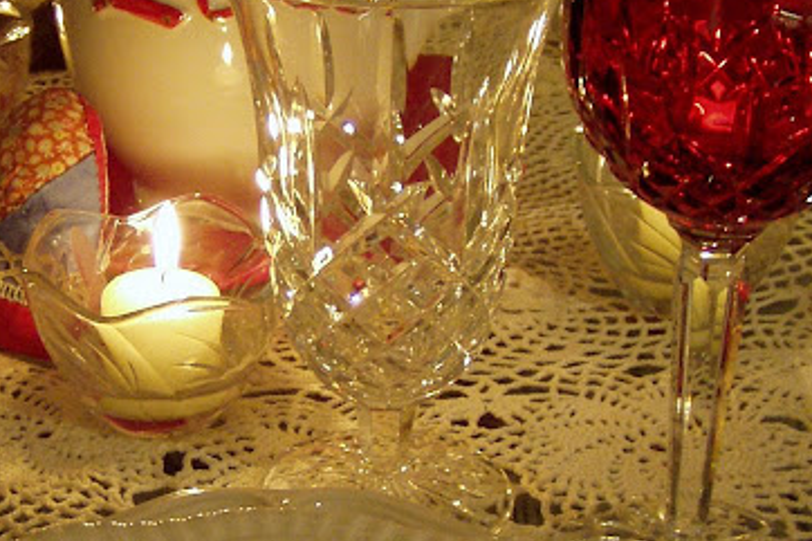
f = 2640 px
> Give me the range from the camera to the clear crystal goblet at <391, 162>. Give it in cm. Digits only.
82.0
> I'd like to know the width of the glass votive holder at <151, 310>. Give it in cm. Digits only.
8.2
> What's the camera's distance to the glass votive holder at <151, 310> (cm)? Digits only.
82.6
